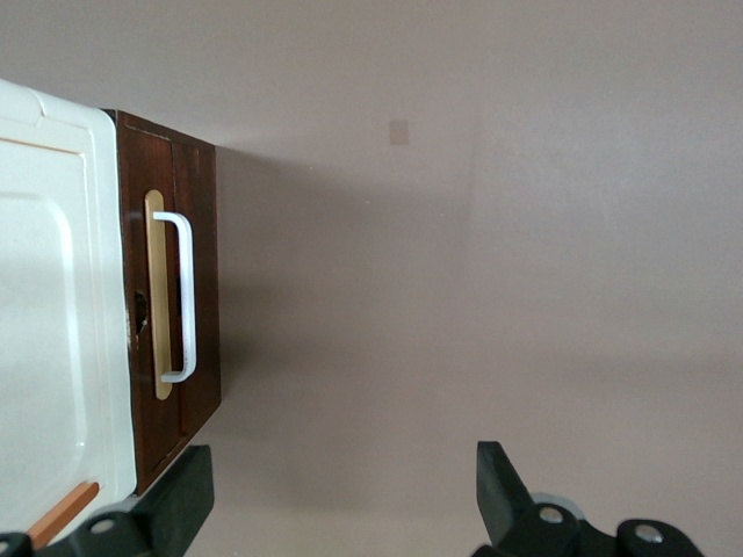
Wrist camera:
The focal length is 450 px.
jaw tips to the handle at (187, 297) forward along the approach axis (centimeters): 28.3
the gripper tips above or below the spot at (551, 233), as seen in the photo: below
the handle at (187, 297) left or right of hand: left
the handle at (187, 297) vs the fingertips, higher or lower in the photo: higher
